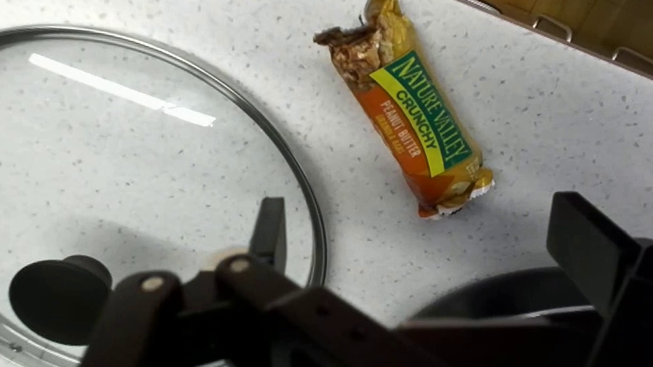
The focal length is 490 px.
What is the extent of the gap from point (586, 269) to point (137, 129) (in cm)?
24.3

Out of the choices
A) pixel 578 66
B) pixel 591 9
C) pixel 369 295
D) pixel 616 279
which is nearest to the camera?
pixel 616 279

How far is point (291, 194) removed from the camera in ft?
0.99

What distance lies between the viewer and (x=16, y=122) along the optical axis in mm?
291

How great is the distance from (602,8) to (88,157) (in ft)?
3.56

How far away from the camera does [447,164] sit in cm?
25.7

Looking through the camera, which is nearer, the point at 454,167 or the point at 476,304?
the point at 454,167

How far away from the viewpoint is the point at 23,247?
0.34 meters

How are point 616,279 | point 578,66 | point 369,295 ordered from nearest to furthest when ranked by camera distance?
point 616,279, point 578,66, point 369,295

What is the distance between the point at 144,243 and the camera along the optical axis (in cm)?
32.8

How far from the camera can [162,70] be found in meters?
0.27

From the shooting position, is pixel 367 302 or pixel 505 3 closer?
pixel 367 302

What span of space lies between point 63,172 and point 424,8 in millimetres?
236

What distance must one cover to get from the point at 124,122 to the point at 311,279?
15.3 centimetres

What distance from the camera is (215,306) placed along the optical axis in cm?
10.9

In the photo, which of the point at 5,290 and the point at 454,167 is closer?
the point at 454,167

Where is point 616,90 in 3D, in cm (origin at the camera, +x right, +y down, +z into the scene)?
(15.4, -5.0, 26.0)

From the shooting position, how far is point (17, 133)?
294mm

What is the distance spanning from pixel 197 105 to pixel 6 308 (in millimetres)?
227

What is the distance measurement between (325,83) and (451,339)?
196 mm

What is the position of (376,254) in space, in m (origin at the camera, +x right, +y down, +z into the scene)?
(0.032, 0.046, 0.321)

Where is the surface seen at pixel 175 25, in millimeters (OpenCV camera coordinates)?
(-80, -84, 257)

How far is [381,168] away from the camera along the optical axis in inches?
11.44
